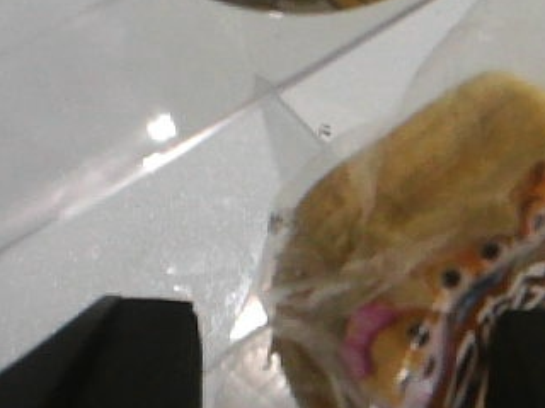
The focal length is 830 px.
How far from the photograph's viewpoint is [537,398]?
0.301 feet

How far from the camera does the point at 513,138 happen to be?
0.123 meters

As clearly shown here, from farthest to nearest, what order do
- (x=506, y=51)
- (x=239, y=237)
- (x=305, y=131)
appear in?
(x=305, y=131) > (x=239, y=237) > (x=506, y=51)

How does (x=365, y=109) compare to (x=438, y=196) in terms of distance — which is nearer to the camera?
(x=438, y=196)

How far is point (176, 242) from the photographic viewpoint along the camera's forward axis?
0.335 m

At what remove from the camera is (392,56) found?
38.0cm

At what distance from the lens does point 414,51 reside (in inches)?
14.99

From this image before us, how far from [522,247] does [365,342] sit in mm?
27

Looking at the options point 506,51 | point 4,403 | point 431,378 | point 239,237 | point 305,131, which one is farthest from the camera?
point 305,131

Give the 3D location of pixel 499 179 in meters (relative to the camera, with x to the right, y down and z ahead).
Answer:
(0.033, -0.004, 0.120)

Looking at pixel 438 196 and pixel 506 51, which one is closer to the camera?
pixel 438 196

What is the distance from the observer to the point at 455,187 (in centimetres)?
12.4

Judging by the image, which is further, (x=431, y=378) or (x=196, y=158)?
(x=196, y=158)

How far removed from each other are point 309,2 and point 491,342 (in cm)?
6.0

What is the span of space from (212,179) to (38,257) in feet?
0.240

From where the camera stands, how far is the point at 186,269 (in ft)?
1.075

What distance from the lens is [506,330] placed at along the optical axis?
107 mm

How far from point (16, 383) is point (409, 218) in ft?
0.195

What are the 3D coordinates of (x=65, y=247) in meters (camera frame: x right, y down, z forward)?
(-0.080, 0.017, 0.338)

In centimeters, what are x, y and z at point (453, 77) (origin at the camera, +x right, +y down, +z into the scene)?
(4.1, -2.9, 18.7)

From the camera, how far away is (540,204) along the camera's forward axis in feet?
0.380

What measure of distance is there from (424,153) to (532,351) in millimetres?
41
